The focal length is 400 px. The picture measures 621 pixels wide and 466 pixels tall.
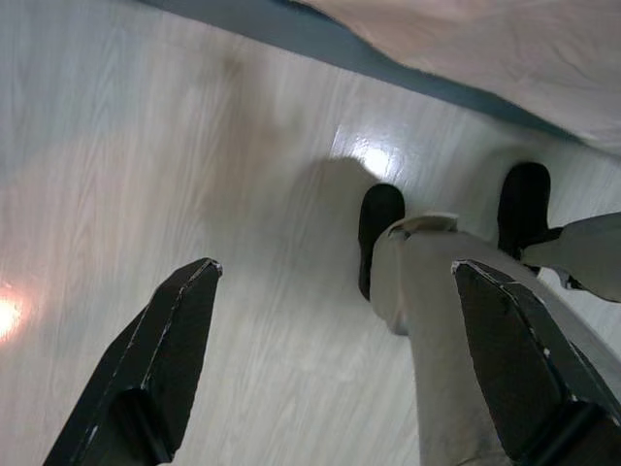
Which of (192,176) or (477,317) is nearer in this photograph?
(477,317)

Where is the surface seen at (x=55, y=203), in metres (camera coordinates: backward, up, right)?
(-0.618, 0.044, -0.404)

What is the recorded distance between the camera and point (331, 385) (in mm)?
664

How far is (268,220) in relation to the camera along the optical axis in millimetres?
591

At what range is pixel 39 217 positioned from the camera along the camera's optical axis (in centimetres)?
62.4

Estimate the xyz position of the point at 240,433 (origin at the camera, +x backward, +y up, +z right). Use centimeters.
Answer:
(-69.7, -35.8, -12.9)

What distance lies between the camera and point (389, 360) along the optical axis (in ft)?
2.13

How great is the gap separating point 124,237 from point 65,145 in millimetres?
163

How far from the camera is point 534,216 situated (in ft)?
1.74

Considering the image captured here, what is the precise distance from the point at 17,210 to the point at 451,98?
0.69m

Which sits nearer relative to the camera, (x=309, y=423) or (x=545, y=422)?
(x=545, y=422)

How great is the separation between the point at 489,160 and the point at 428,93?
0.13 meters

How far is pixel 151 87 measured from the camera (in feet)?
1.88

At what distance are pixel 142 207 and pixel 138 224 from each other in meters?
0.03

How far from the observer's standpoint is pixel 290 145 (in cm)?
57.2

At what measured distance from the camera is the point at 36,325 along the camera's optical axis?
0.67 meters

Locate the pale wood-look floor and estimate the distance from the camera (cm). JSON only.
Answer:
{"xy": [146, 165], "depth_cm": 59.6}

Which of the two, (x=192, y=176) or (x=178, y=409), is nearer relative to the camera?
(x=178, y=409)
